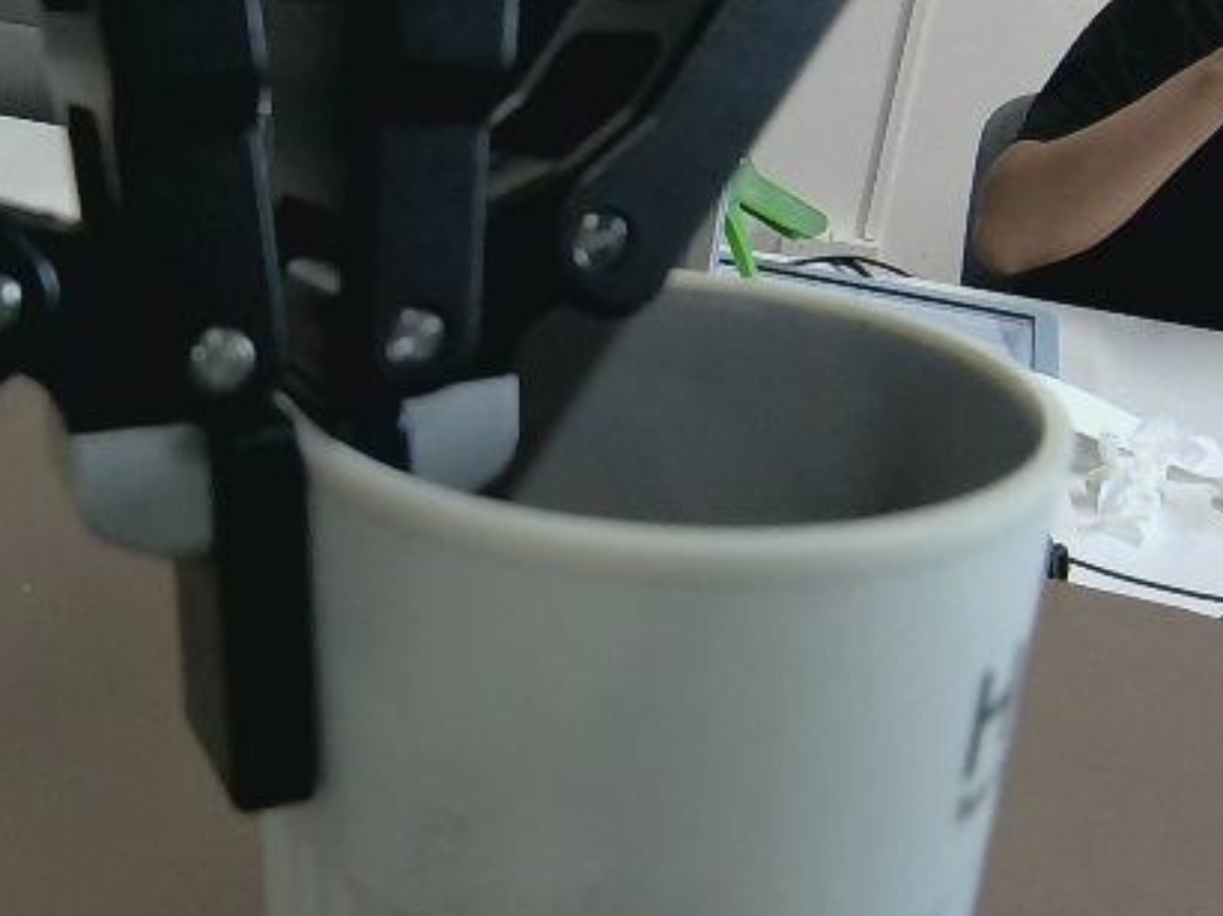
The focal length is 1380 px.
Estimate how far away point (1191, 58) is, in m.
1.24
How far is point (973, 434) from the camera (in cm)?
13.9
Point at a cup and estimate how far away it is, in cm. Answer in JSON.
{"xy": [642, 830], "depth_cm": 11.2}
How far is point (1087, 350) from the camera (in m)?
1.15
